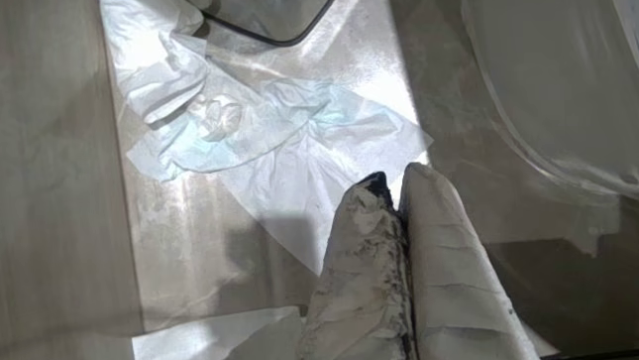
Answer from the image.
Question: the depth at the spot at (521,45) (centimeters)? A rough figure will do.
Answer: 55 centimeters.

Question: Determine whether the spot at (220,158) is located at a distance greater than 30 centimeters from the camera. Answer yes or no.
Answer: Yes.

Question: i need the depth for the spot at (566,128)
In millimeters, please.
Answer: 559 millimeters.

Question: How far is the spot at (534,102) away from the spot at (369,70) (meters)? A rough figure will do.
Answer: 0.16 meters.

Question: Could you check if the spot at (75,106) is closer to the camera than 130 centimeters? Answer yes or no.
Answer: Yes.

